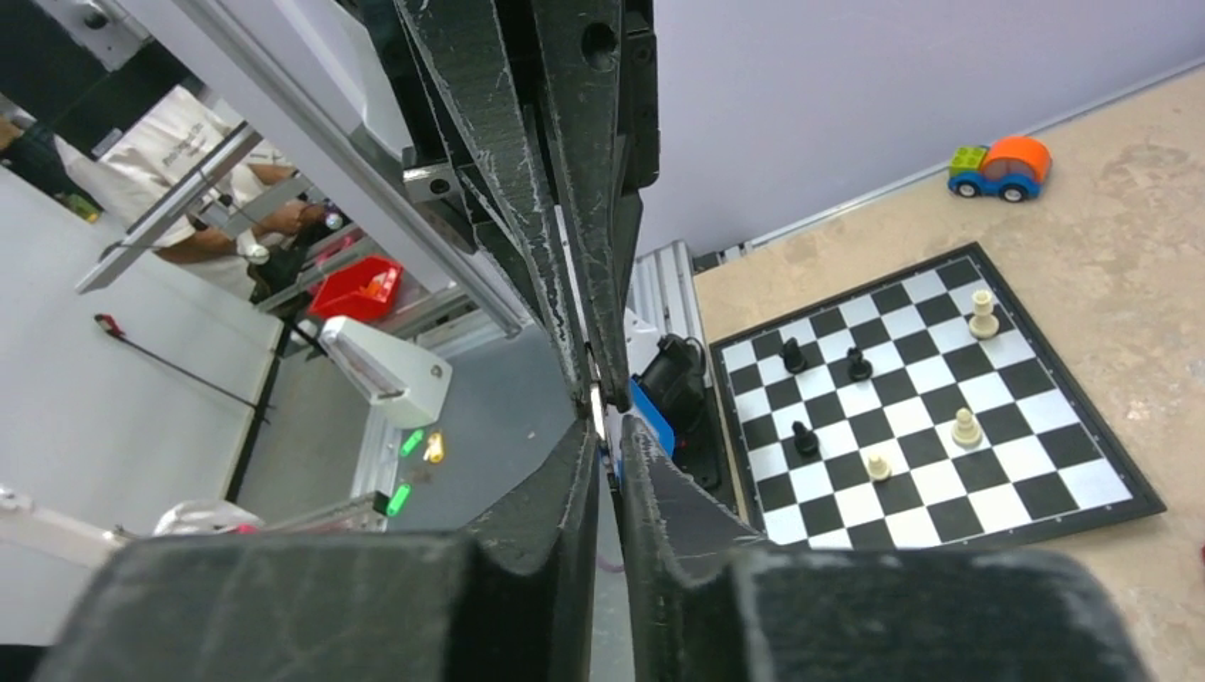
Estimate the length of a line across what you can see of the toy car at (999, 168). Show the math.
True size ≈ 6.0 cm
Edge pixels: (997, 195), (1002, 140)
Size in pixels = √((1002 − 997)² + (195 − 140)²) = 55 px
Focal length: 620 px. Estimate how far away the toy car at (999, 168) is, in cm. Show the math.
Distance = focal length × true size ÷ size in pixels = 620 × 6.0 ÷ 55 = 67.6 cm
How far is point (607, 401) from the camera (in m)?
0.146
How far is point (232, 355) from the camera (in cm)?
276.3
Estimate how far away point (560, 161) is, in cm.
13.8
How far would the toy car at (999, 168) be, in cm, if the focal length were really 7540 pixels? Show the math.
Distance = focal length × true size ÷ size in pixels = 7540 × 6.0 ÷ 55 = 822.5 cm
